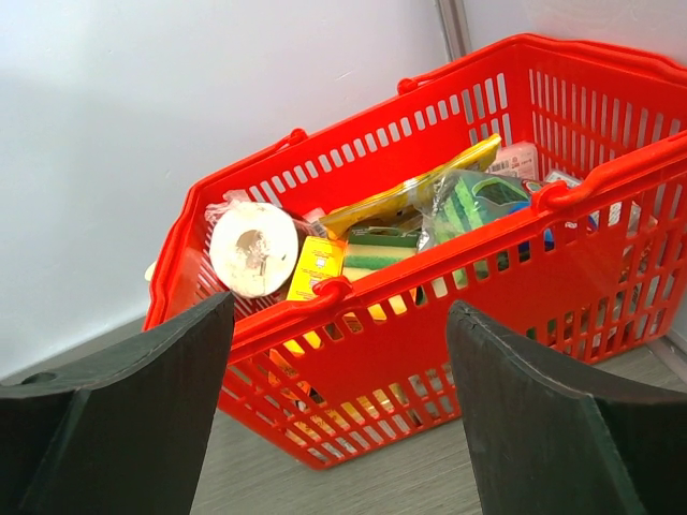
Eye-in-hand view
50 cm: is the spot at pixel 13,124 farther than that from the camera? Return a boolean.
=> true
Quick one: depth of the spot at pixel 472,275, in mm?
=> approximately 280 mm
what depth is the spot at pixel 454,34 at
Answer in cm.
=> approximately 63.9 cm
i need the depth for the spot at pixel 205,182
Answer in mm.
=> approximately 512 mm
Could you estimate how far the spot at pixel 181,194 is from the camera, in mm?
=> approximately 736 mm
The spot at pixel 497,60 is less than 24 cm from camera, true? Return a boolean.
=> false
